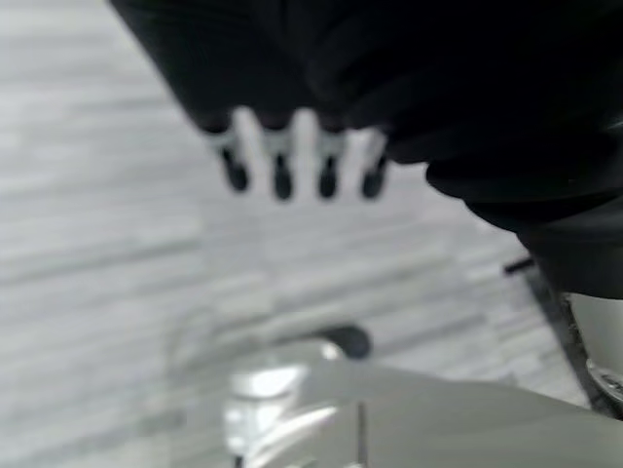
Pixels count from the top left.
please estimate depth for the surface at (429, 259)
approx. 67.1 cm

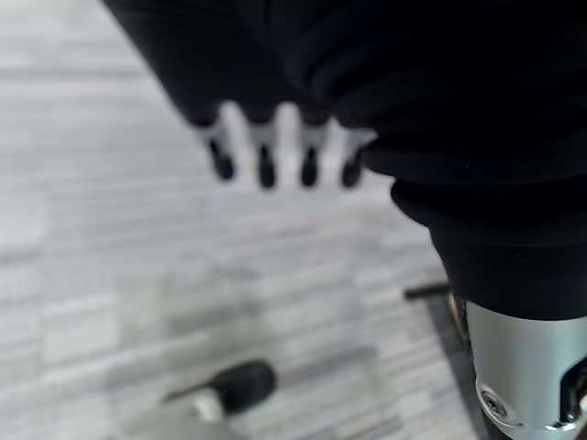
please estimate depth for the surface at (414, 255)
approx. 65.8 cm

